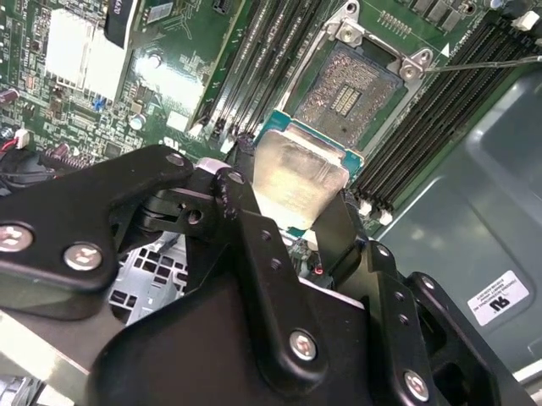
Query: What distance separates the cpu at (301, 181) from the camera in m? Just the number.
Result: 0.145
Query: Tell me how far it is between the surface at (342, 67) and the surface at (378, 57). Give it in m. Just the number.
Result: 0.023
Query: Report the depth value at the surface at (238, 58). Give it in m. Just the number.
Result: 0.208
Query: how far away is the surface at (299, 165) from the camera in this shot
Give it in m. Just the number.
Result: 0.141
